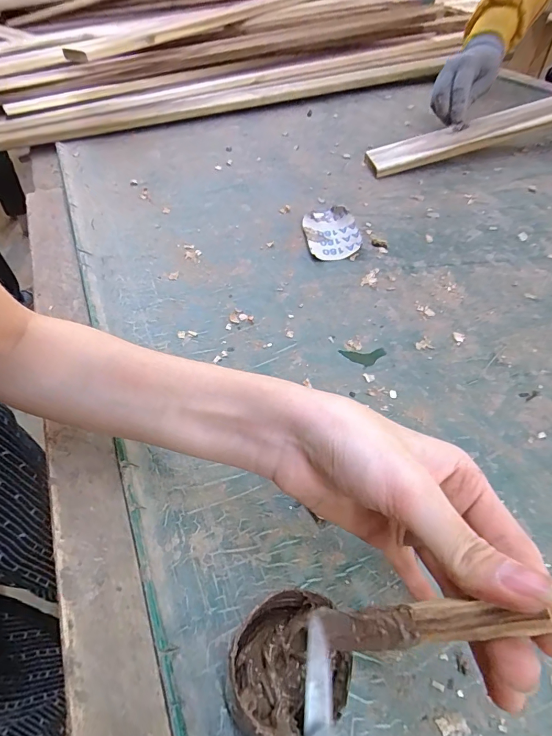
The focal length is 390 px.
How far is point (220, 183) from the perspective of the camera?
565 mm

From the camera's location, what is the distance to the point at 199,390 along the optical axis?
200 mm

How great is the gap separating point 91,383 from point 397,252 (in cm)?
35.1

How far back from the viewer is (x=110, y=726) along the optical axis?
19.6 cm

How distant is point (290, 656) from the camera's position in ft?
0.577

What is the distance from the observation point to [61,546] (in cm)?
25.1

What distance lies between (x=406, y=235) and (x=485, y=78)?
32.1 cm

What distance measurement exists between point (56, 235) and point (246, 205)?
24.4 cm

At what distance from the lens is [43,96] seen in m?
0.709

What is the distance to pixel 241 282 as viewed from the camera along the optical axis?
0.421 meters

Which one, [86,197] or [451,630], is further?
[86,197]

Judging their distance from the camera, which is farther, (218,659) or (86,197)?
(86,197)

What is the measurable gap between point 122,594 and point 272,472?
0.136 m

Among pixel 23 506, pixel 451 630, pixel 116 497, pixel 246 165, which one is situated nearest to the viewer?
pixel 451 630

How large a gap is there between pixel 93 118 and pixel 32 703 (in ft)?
3.184

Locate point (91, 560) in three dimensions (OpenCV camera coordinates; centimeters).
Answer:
(-11.5, 12.0, 24.5)

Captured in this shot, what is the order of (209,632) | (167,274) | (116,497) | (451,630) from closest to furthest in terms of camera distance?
(451,630) < (209,632) < (116,497) < (167,274)

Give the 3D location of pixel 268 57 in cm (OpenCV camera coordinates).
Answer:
(-1.6, -64.2, 81.6)

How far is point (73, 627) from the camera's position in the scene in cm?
22.2

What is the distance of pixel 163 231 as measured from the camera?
0.496 meters

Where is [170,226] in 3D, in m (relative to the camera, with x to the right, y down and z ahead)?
(-0.134, -0.181, 0.503)

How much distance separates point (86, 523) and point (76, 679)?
0.083 m

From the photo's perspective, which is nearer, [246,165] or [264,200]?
[264,200]
